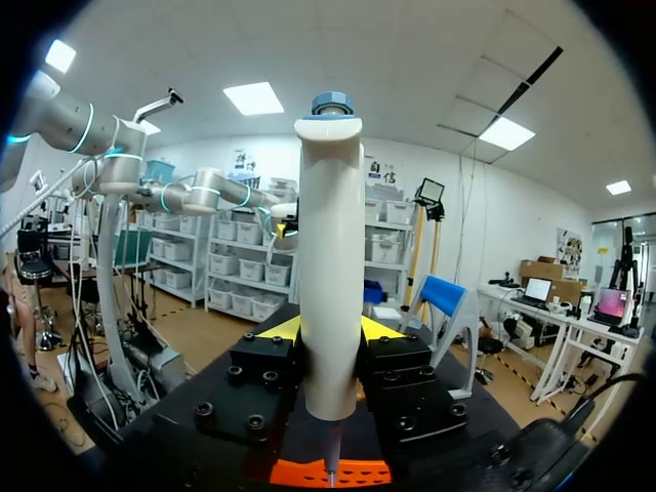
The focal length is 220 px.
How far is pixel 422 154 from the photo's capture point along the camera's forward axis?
2.69 meters

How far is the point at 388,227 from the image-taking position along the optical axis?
216.2 cm

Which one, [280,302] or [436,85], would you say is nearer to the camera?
[436,85]

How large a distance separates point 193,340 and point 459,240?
3.37m

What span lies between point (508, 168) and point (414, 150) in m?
1.72

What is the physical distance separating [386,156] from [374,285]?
67.45 inches

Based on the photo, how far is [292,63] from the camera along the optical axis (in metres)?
1.45

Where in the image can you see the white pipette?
(328,257)

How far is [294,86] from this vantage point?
5.952ft

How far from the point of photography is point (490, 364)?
1591 millimetres

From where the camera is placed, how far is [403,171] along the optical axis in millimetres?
2708

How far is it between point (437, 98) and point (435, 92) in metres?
0.10

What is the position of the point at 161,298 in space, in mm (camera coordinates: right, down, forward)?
(-2432, 835, 2280)

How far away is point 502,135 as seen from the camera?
177.1cm

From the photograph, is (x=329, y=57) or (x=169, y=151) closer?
(x=329, y=57)

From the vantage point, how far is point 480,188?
2593 millimetres

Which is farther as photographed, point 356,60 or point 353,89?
point 353,89

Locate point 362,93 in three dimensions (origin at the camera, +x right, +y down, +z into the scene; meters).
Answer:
(0.304, -1.497, 1.838)
